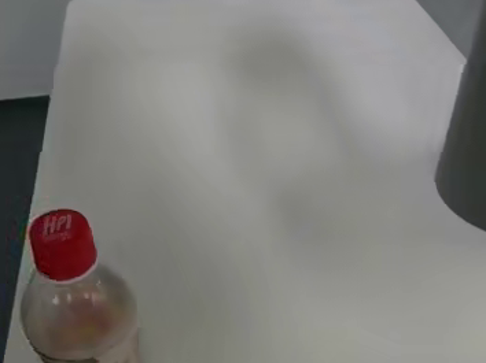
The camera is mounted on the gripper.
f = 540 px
So between the red cap located at (58, 244) and the bottle, which one is the smaller item in reality?
=> red cap
With respect to the bottle located at (85, 326), what is the relative position of the red cap located at (58, 244) along the camera's left/right, up/down and forward/back axes? Answer in meters. No need to be exact. Use signs: + is right and up and forward.
=> (-0.01, 0.04, -0.03)
